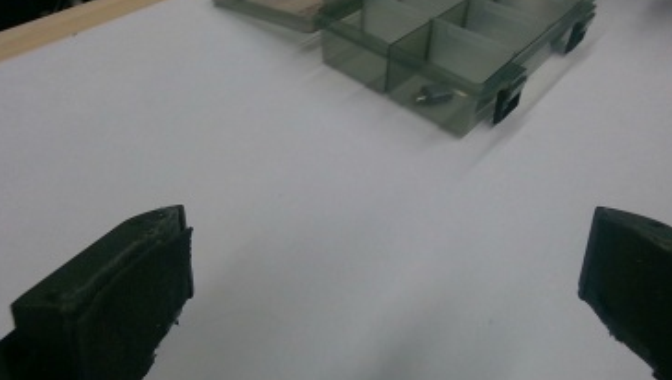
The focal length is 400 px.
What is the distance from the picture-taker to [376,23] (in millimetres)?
307

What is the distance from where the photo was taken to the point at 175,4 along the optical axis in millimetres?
368

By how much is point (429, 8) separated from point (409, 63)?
0.362ft

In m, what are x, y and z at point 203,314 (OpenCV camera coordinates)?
(-0.061, 0.057, 0.186)

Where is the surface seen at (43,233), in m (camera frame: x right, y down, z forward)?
(-0.155, 0.023, 0.215)

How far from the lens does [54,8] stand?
54.62 inches

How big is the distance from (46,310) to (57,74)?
317 millimetres

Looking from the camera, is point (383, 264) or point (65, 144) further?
point (65, 144)

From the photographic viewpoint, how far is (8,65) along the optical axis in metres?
0.310

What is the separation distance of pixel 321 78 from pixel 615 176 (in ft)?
0.675

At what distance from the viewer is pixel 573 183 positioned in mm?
234

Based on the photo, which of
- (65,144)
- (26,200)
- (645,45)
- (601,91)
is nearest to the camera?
(26,200)

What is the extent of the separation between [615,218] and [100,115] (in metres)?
0.296

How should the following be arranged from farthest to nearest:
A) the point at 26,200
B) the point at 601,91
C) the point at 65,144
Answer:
the point at 601,91 → the point at 65,144 → the point at 26,200

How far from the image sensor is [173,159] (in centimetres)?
24.8

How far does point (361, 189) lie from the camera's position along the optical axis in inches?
9.13

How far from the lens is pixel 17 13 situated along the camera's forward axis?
1261 mm

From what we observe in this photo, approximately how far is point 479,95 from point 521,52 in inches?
2.02

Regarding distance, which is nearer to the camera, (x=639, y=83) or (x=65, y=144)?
(x=65, y=144)

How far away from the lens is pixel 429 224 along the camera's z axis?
21.6 cm

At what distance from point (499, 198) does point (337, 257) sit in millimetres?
101

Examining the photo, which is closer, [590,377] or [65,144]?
[590,377]

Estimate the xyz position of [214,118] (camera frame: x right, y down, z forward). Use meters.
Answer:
(-0.081, -0.047, 0.271)
